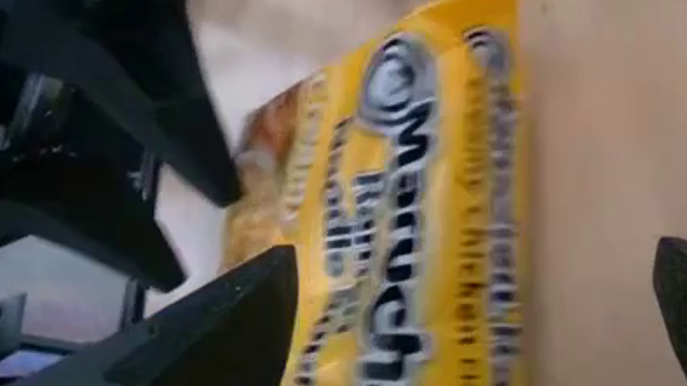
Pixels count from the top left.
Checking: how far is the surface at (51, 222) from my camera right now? That's 20.6 centimetres.
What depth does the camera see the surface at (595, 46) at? Around 12.2 centimetres.
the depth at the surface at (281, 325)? I'd estimate 9.6 centimetres.
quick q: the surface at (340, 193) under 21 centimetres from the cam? Yes.
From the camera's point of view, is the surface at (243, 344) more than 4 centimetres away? Yes.
